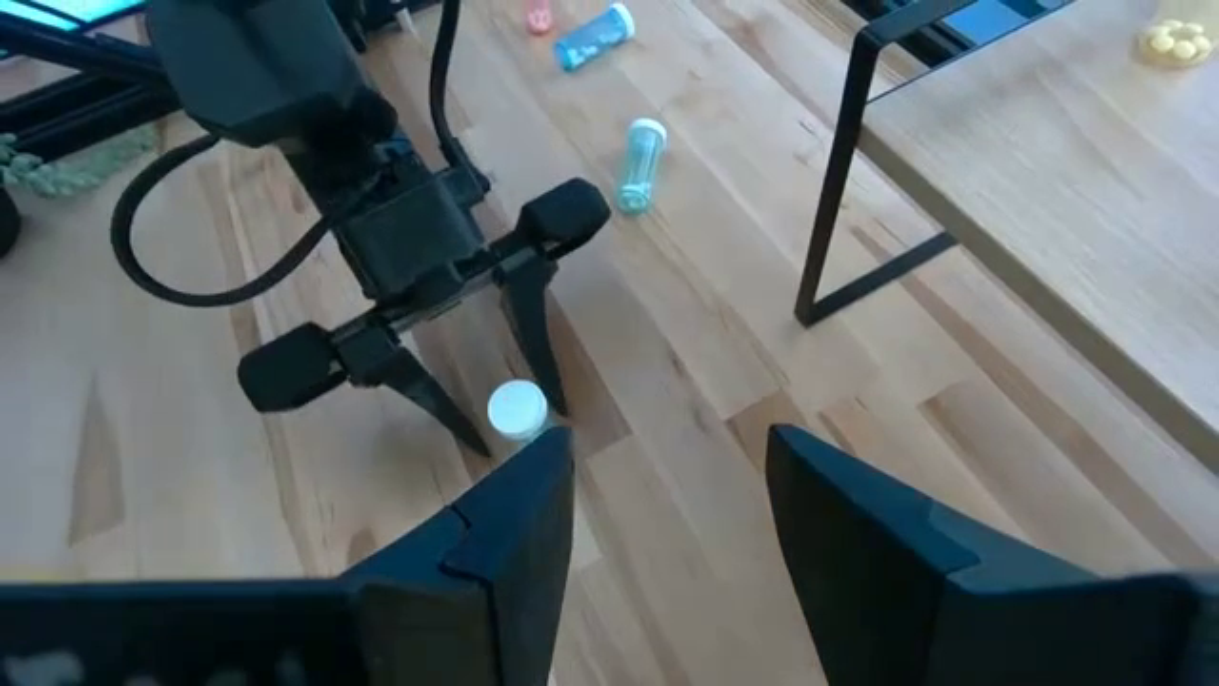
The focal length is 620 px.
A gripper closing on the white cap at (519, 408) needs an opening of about 3cm.
